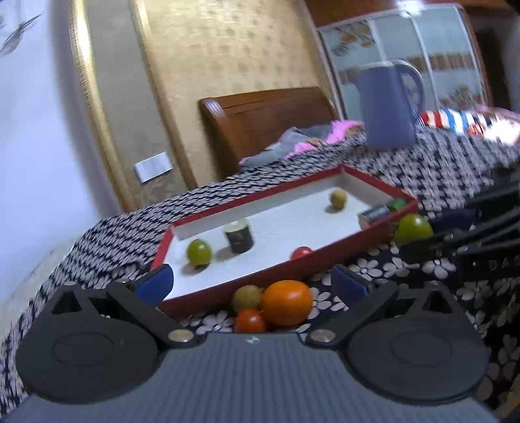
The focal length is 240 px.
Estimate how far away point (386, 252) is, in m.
0.227
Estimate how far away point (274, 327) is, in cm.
18.1
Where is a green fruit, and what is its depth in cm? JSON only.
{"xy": [199, 254], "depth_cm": 29.5}
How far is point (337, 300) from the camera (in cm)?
19.0
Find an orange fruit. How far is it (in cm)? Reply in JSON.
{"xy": [286, 304], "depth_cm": 17.3}
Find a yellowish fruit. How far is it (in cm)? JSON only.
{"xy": [338, 196], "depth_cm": 32.9}
